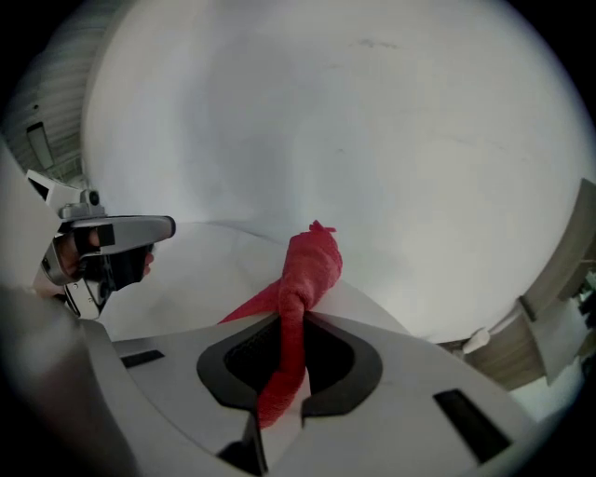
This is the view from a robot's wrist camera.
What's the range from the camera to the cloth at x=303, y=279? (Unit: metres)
I'd estimate 0.10 metres.

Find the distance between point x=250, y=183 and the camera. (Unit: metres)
The depth is 0.28 metres.

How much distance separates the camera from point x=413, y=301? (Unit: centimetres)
It's about 32 centimetres away.

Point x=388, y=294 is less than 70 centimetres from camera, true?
yes

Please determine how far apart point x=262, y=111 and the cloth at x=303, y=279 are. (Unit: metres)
Estimated: 0.27 metres.

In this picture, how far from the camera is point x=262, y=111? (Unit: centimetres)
Somewhere near 19 centimetres.

